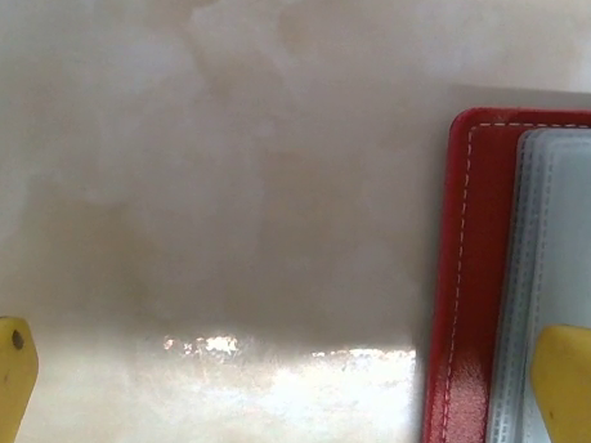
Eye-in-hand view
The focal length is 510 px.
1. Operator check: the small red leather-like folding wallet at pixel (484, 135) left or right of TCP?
right
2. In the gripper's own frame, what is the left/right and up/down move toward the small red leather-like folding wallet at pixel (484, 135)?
3.9 cm to the right, then 3.3 cm up
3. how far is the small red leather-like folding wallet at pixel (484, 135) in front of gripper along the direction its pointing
2.2 cm
